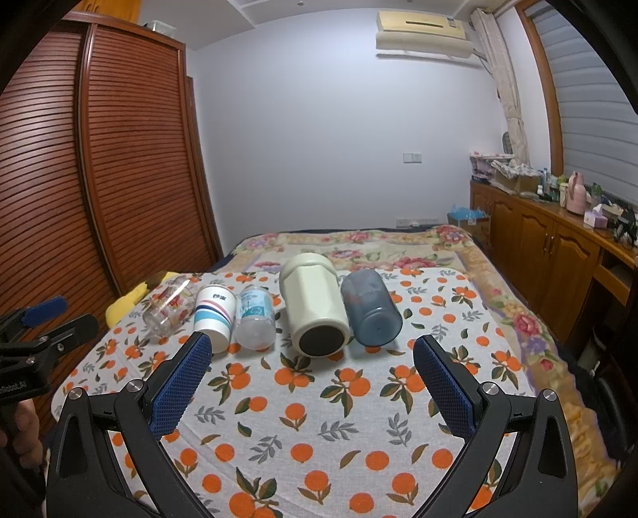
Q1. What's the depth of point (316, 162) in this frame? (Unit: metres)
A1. Around 2.04 meters

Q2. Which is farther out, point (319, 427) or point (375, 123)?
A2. Point (375, 123)

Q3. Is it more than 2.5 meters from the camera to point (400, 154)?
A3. No

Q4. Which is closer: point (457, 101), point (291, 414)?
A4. Point (291, 414)

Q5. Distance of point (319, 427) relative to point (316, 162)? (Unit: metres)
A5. Around 2.13 meters

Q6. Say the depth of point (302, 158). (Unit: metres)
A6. Around 2.04 meters

